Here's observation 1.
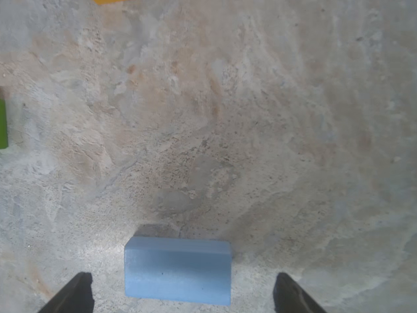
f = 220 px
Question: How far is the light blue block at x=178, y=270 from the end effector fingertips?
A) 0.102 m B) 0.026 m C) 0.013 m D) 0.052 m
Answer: B)

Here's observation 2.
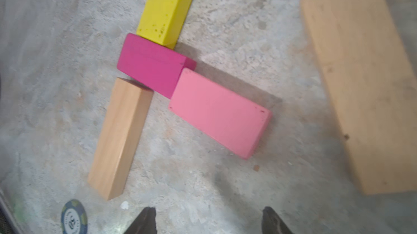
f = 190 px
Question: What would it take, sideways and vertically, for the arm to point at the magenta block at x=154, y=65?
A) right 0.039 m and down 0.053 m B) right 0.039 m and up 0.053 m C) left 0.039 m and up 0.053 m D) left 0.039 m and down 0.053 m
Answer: C)

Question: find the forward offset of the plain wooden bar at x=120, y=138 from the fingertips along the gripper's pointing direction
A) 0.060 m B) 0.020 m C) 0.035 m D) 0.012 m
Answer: A)

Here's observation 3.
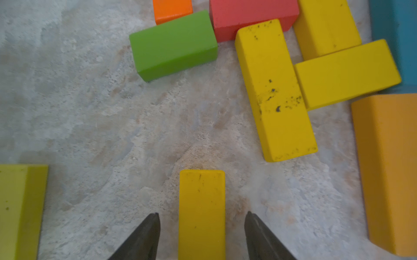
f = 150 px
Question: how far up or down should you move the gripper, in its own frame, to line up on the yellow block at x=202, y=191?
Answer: Up 0.018 m

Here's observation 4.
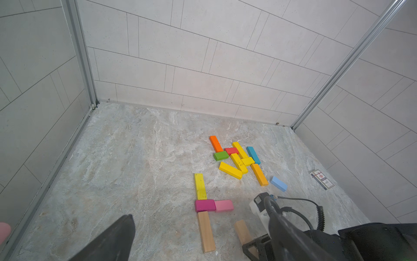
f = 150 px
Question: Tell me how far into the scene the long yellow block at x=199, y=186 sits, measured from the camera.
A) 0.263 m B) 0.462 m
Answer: B)

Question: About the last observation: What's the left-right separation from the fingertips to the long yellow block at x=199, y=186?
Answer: Left 0.009 m

